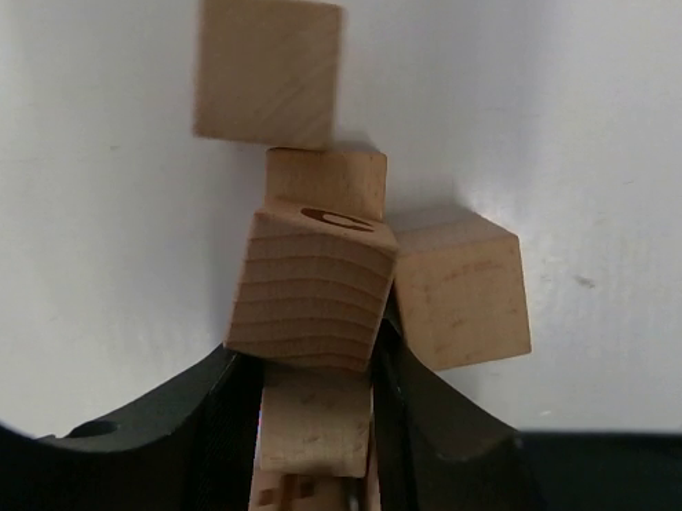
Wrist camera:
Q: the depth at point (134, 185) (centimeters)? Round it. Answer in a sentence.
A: From the viewpoint of this photo, point (134, 185) is 15 cm away.
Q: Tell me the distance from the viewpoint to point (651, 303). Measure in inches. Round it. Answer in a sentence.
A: From the lens, point (651, 303) is about 6 in away.
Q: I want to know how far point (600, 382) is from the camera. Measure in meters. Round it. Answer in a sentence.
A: Point (600, 382) sits 0.16 m from the camera.
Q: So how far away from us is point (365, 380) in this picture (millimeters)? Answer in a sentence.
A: Relative to the camera, point (365, 380) sits at a depth of 130 mm.
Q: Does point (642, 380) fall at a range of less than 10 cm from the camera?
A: no
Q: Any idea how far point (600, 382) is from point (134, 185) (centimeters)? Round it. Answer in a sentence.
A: As the crow flies, point (600, 382) to point (134, 185) is 15 cm.
